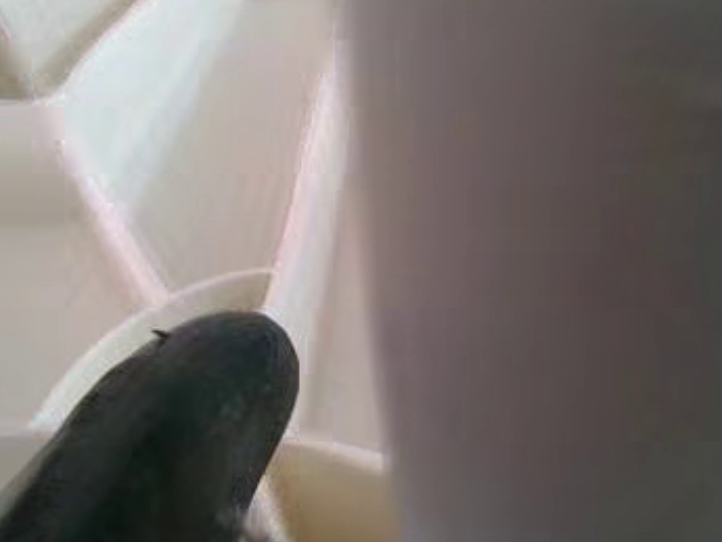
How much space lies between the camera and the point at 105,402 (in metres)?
0.078

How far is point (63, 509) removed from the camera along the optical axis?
66 millimetres

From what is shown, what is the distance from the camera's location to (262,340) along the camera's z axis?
0.095 meters

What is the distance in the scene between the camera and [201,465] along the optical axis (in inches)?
3.03

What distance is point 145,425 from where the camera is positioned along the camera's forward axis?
0.074 metres

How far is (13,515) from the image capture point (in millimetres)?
66

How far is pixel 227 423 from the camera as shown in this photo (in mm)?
81
